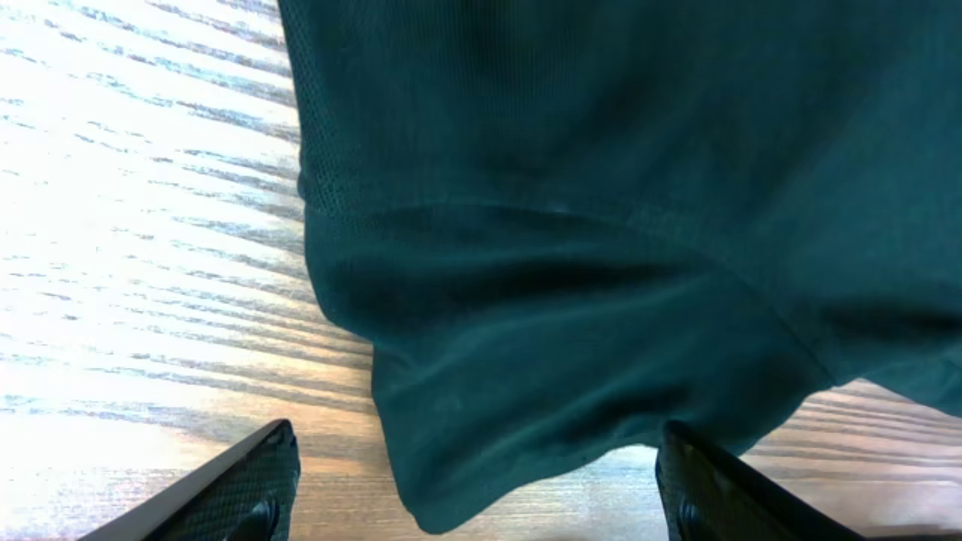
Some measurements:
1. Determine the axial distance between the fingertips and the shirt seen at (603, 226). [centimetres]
5.9
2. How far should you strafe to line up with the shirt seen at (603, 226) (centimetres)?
right: 3.5
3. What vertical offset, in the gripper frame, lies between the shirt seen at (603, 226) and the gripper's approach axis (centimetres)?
up: 2.3
